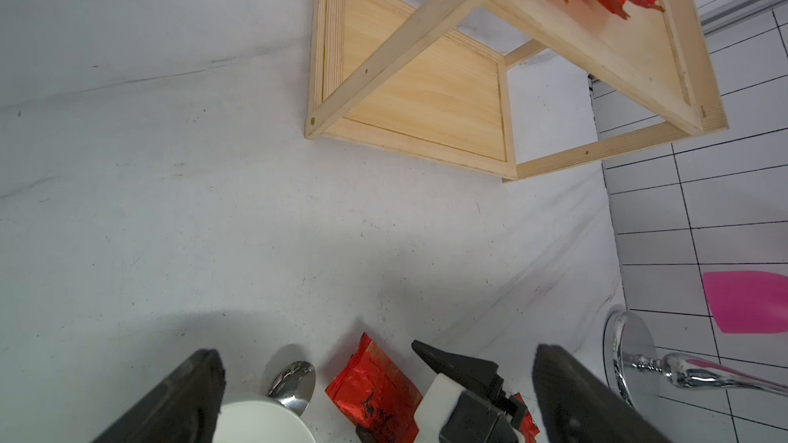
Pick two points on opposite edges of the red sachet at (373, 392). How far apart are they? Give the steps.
Real span ≈ 8.5 cm
Edge pixels: (346, 365), (416, 435)
Span in the image = √((416 − 346)² + (435 − 365)²) = 99 px
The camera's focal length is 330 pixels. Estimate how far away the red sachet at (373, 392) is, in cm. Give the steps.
Distance from the camera = focal length × real span / span in the image = 330 × 8.5 / 99 = 28.3 cm
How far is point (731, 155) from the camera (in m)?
0.558
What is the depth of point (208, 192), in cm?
26.1
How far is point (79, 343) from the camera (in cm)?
20.4
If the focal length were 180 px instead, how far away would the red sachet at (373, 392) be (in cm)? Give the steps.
Distance from the camera = focal length × real span / span in the image = 180 × 8.5 / 99 = 15.5 cm
